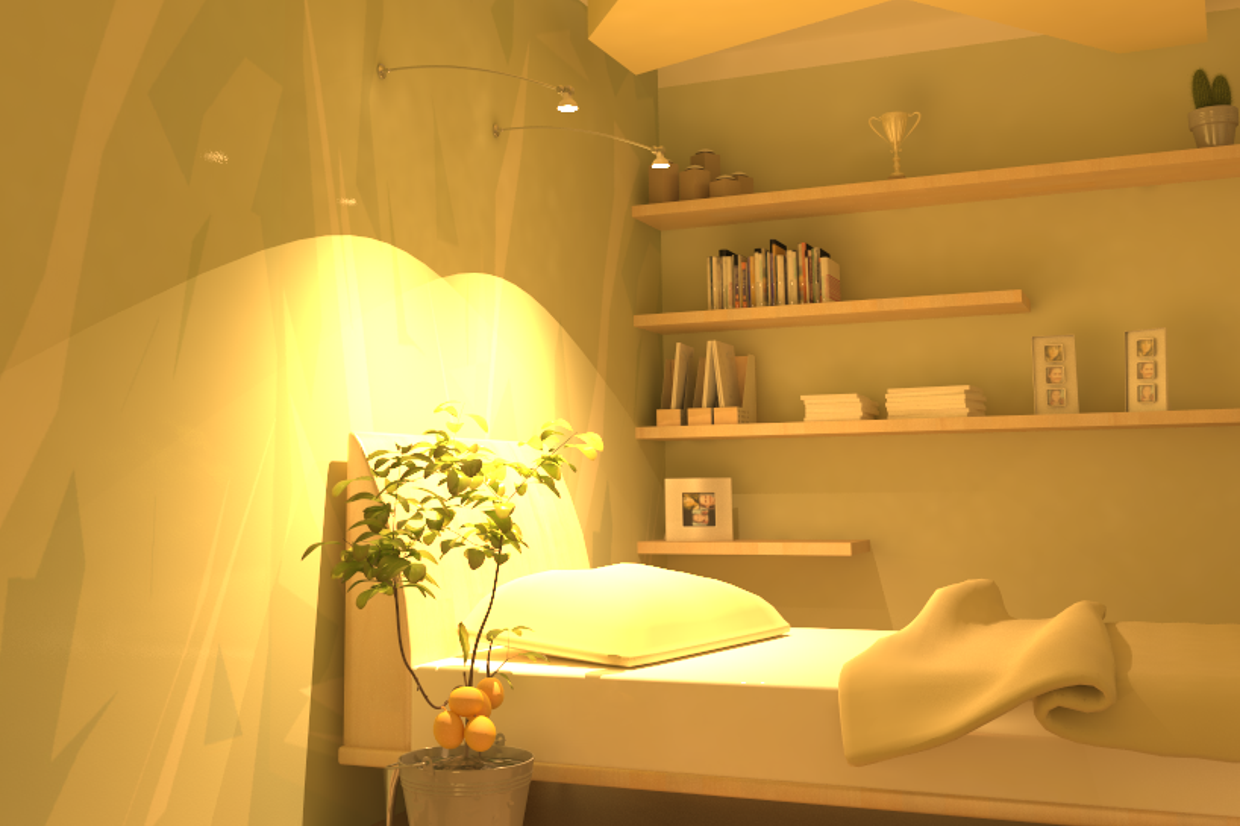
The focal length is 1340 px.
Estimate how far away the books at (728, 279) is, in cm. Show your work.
Edge pixels: (727, 250), (726, 309)
Physical span ≈ 21.3 cm
Span in the image = sqrt((727 - 726)^2 + (309 - 250)^2) = 59 px
Depth = focal length * physical span / span in the image = 1340 * 21.3 / 59 = 483.8 cm
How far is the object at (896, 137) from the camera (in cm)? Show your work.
Edge pixels: (895, 111), (895, 178)
Physical span ≈ 23.4 cm
Span in the image = 178 - 111 = 67 px
Depth = focal length * physical span / span in the image = 1340 * 23.4 / 67 = 468.0 cm
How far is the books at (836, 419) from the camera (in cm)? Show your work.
Edge pixels: (804, 420), (877, 419)
Physical span ≈ 25.3 cm
Span in the image = sqrt((877 - 804)^2 + (420 - 419)^2) = 73 px
Depth = focal length * physical span / span in the image = 1340 * 25.3 / 73 = 464.4 cm
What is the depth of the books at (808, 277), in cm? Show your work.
Edge pixels: (807, 245), (807, 303)
Physical span ≈ 20.2 cm
Span in the image = 303 - 245 = 58 px
Depth = focal length * physical span / span in the image = 1340 * 20.2 / 58 = 466.7 cm
